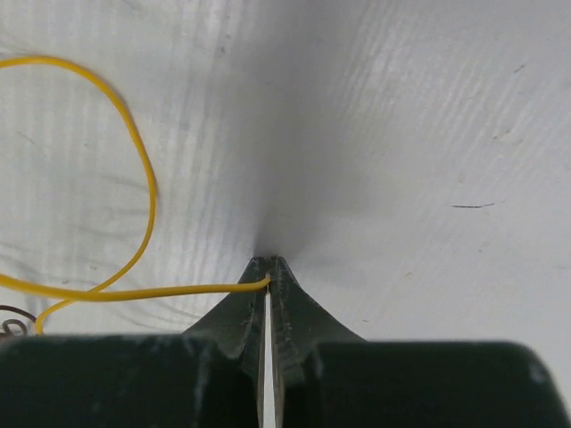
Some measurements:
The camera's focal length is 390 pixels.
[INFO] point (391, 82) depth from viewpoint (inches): 4.4
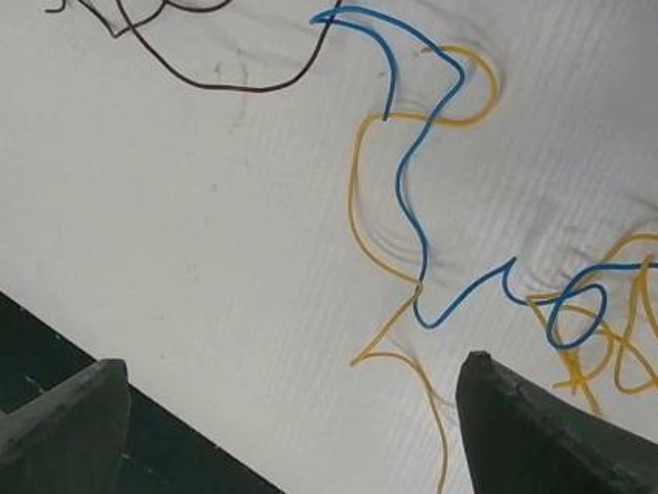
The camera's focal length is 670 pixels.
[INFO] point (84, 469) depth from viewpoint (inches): 4.5
